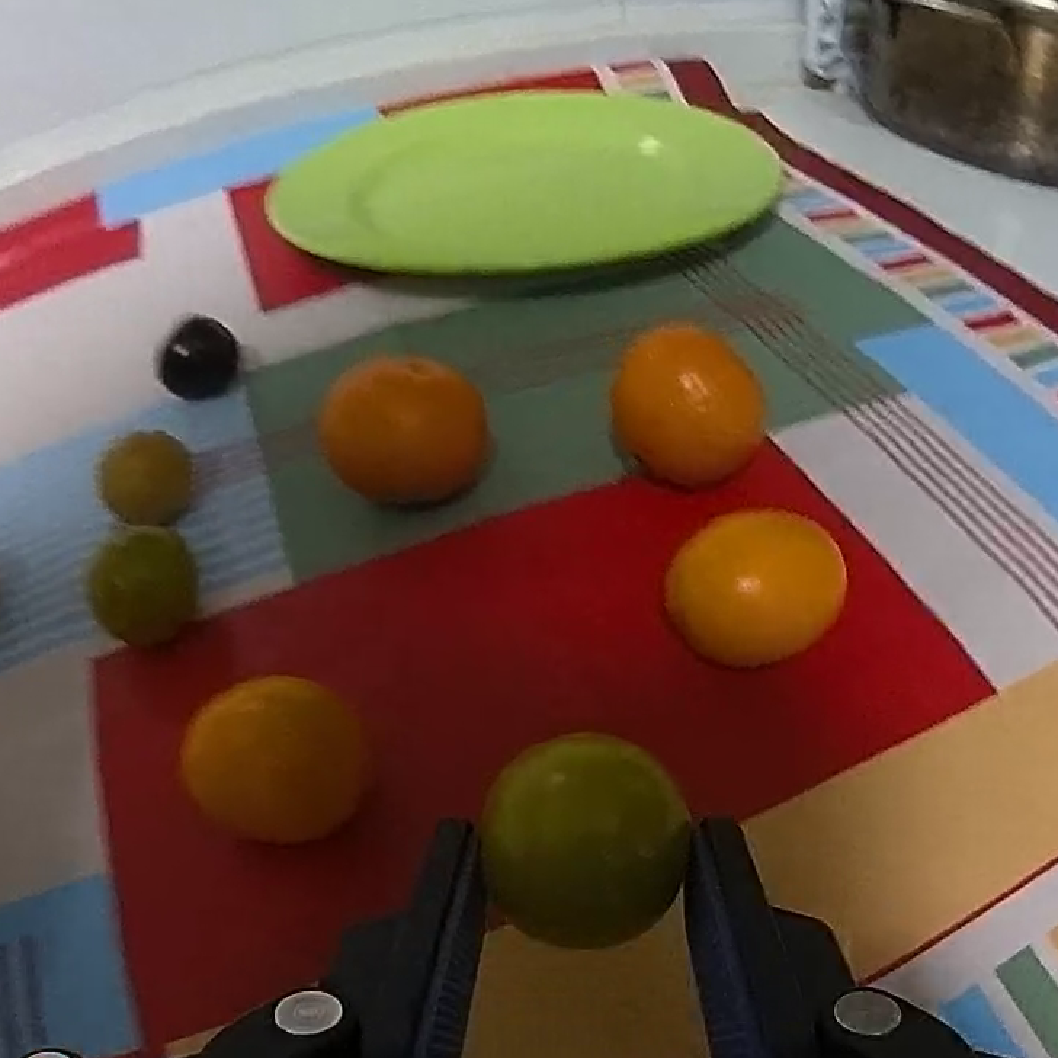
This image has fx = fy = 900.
<question>How far is the green plate at 486,183 to the green fruit at 583,826? [centimetres] Answer in a sentence.</question>
<answer>Measured point to point, the green plate at 486,183 and the green fruit at 583,826 are 34.7 centimeters apart.</answer>
<question>The orange at 688,406 less wide than 7 centimeters? Yes or no?</question>
<answer>yes</answer>
<question>Give the depth of the green plate relative to the camera. [centimetres] Answer in a sentence.</question>
<answer>In camera coordinates, the green plate has a depth of 37.4 centimeters.</answer>
